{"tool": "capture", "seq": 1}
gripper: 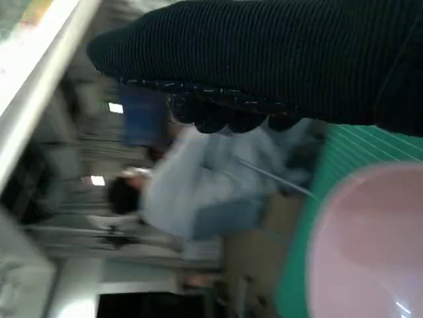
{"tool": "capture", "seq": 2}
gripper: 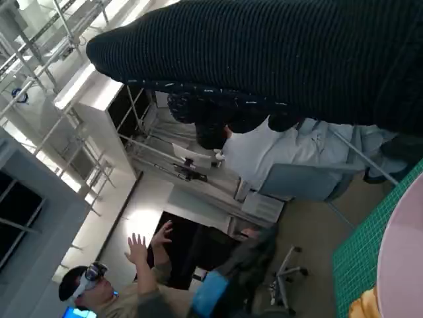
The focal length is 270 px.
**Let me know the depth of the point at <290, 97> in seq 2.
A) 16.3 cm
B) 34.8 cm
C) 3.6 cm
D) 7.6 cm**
D) 7.6 cm

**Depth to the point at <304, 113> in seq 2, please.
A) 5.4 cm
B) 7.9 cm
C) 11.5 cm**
B) 7.9 cm

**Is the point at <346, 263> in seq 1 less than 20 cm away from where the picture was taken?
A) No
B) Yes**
A) No

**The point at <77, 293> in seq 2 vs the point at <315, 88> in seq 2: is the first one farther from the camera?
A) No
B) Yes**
B) Yes

